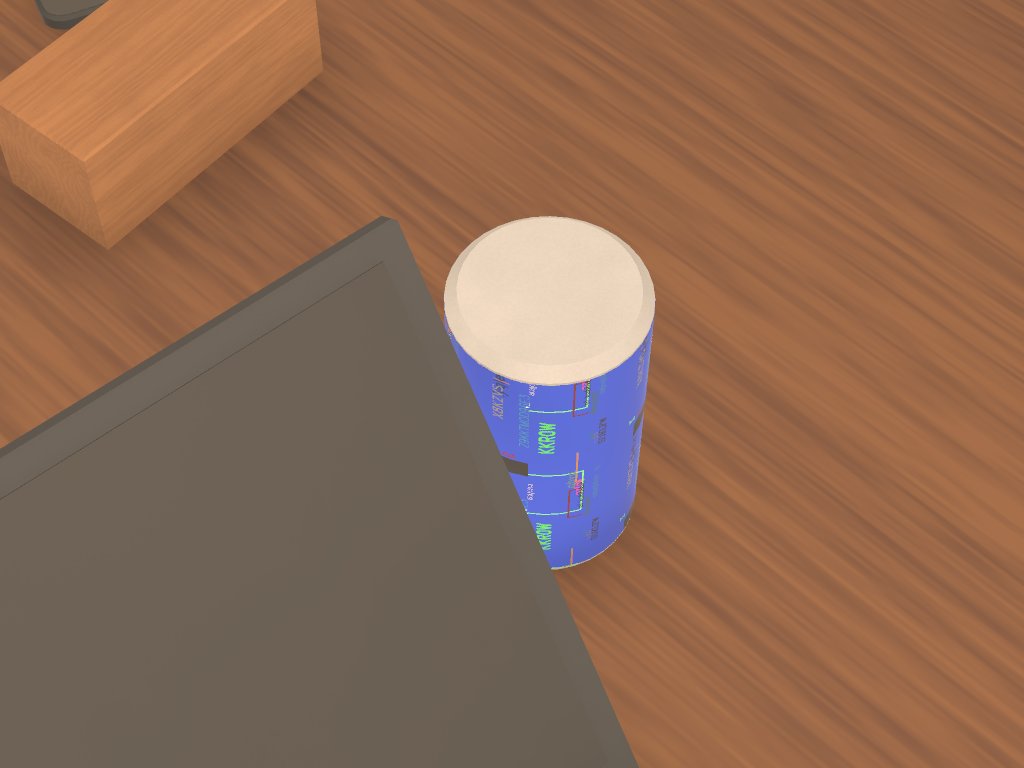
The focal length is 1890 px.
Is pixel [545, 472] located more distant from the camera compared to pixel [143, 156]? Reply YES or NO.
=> NO.
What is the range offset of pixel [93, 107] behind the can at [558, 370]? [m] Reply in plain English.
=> 0.152 m behind.
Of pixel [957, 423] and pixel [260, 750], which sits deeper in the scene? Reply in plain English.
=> pixel [957, 423]
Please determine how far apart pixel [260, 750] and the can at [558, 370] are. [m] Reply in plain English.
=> Just about 0.142 m.
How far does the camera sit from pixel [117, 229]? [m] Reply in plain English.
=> Depth: 0.749 m.
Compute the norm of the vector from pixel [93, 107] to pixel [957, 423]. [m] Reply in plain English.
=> Roughly 0.348 m.
